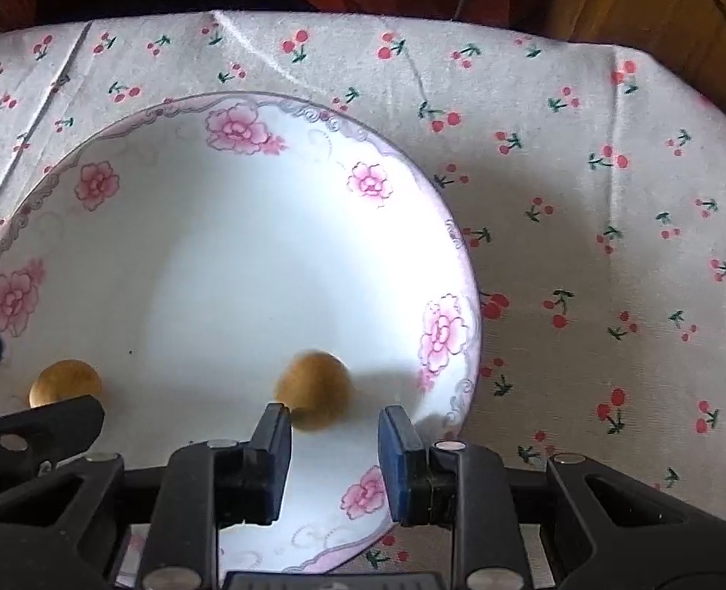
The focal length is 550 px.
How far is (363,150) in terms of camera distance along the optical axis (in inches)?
7.93

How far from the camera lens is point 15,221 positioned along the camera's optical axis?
186 mm

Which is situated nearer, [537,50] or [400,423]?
[400,423]

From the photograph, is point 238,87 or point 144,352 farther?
point 238,87

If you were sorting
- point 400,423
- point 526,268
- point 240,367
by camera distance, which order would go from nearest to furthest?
point 400,423
point 240,367
point 526,268

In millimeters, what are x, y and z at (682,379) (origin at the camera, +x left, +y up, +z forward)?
(-134, -35, 200)

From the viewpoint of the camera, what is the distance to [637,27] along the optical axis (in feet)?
0.731

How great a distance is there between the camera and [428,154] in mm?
237

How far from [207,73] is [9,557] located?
0.827 ft

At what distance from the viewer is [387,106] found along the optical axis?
0.802 ft

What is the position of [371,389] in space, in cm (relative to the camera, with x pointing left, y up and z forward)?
(-0.3, -3.3, 19.0)

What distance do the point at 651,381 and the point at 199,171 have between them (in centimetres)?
20.5

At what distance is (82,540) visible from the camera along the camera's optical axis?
61 millimetres

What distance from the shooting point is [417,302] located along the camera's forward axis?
0.193m

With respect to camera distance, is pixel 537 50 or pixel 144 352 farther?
pixel 537 50

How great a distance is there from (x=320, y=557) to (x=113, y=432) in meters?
0.090

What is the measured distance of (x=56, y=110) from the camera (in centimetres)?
24.8

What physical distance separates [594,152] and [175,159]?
0.606 feet

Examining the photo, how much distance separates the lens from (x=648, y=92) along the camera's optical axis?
221 millimetres

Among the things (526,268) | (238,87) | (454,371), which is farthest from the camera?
(238,87)

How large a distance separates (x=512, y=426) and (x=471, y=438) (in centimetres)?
1.6

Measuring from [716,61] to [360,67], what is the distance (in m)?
0.183

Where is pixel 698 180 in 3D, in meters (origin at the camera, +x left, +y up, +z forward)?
(-0.160, 0.054, 0.222)
